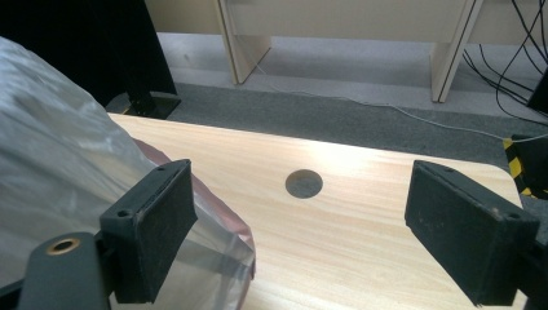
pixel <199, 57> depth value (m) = 2.111
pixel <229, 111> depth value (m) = 1.595
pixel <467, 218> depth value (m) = 0.072
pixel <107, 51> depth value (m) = 1.377
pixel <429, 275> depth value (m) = 0.279
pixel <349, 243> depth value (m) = 0.311
